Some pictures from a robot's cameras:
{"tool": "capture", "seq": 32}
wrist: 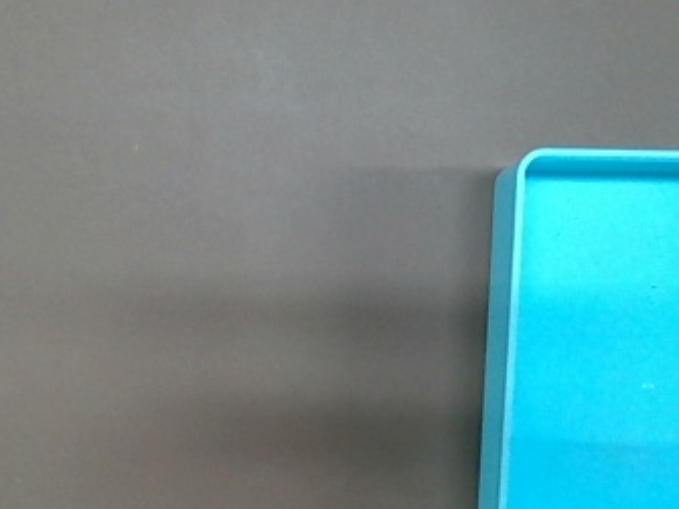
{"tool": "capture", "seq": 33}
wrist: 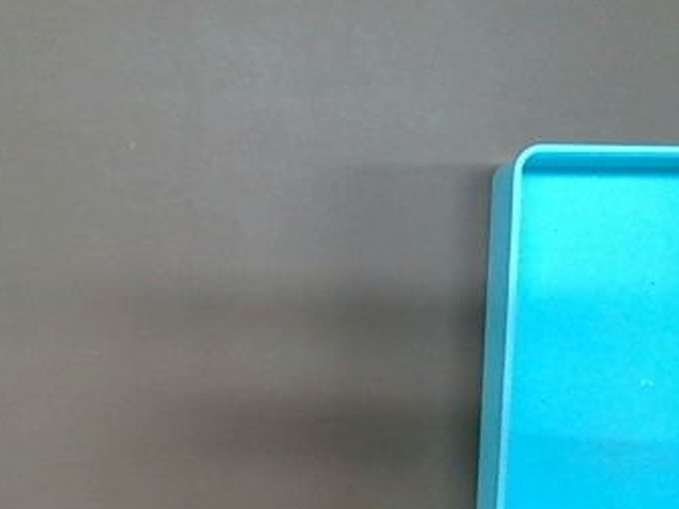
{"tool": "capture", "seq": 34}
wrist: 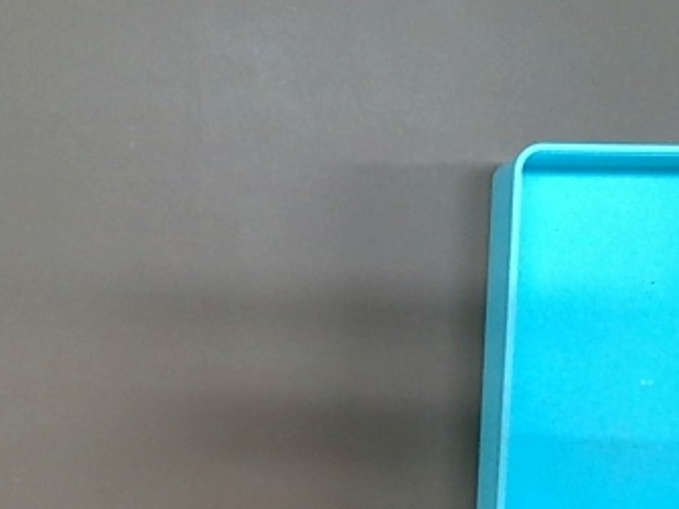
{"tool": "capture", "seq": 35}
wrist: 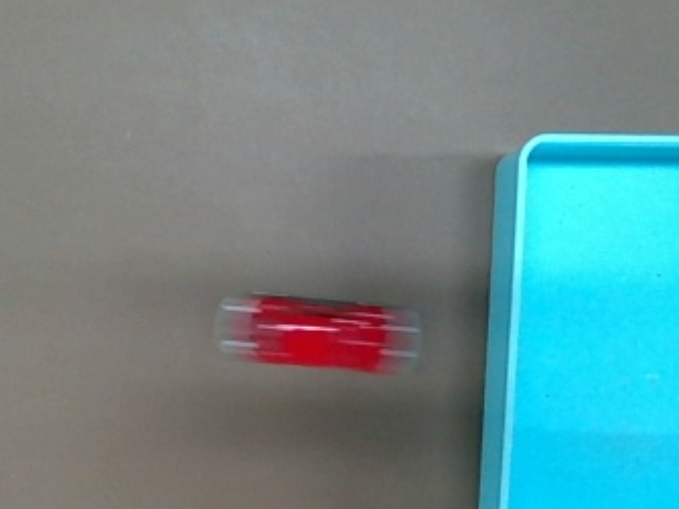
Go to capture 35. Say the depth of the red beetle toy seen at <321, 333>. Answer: 0.493 m.
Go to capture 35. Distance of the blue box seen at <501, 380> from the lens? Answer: 0.480 m.
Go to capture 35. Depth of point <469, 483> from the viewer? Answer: 0.556 m.
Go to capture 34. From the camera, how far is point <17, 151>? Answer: 0.529 m.
